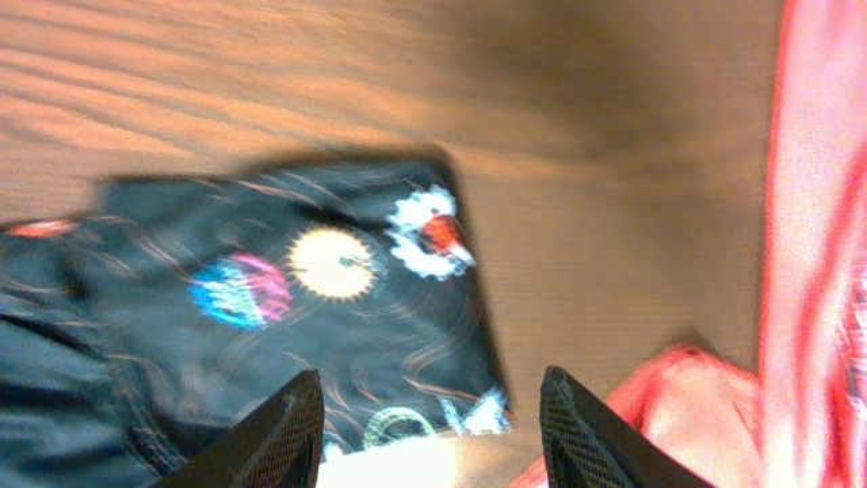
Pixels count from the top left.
Lateral offset, tool tip to the cloth at (230,282)? Reply in plain English.
Relative to the jaws, the side-to-side position of the cloth at (230,282) is 115mm to the left.
how far do I still have to push forward to be even with the cloth at (230,282)
Reply in plain English.
The approach depth from the fingertips to the cloth at (230,282) is about 147mm.
